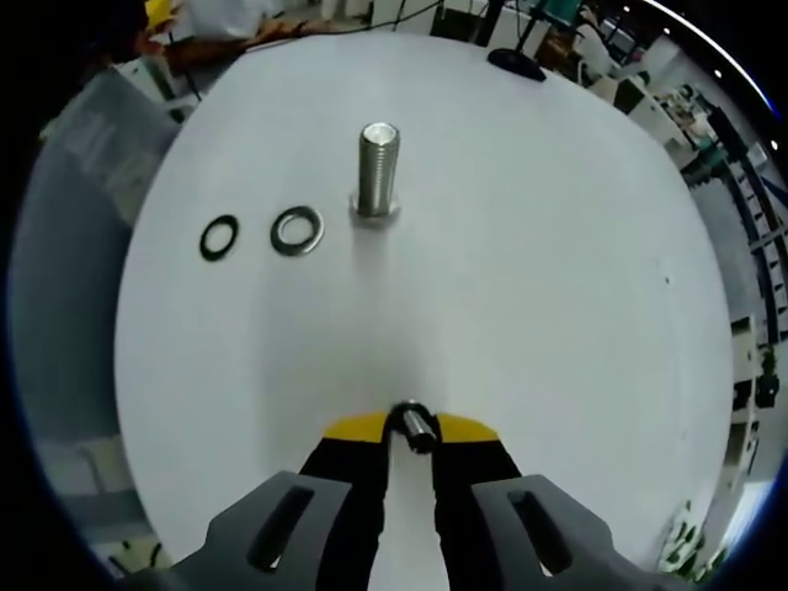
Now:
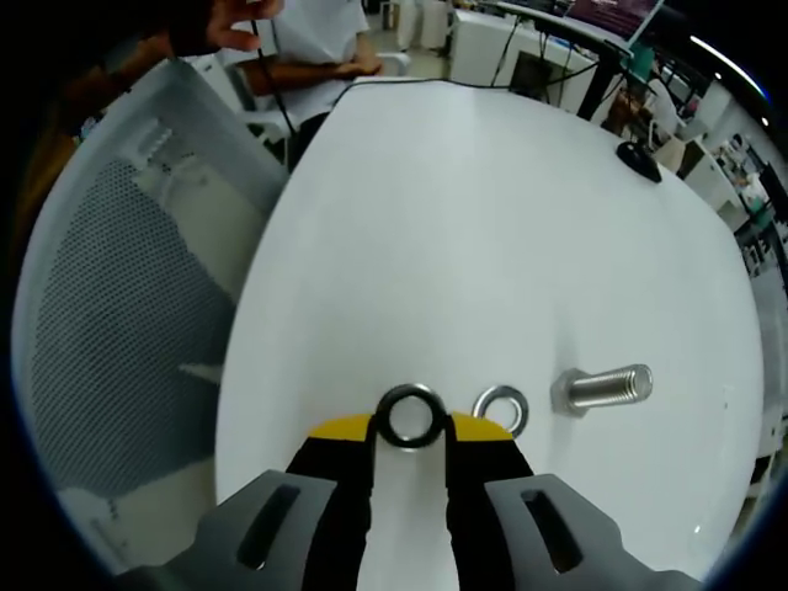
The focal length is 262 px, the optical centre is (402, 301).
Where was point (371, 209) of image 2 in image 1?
[227, 129]
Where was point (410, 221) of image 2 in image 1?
[250, 127]
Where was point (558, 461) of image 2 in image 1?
[371, 275]
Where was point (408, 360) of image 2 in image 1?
[230, 206]
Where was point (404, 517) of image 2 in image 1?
[222, 340]
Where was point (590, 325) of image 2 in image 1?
[404, 159]
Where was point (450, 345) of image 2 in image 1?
[260, 189]
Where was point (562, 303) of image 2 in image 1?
hidden
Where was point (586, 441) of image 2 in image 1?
[410, 257]
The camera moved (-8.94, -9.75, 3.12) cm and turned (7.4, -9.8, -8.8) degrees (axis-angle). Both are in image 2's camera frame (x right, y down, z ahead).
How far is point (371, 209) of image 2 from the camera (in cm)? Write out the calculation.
In image 1: (227, 129)
Lens distortion: too large to triangulate
Depth ≈ 18.6 cm
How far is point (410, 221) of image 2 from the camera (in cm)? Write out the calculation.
In image 1: (250, 127)
Lens distortion: too large to triangulate
Depth ≈ 18.2 cm
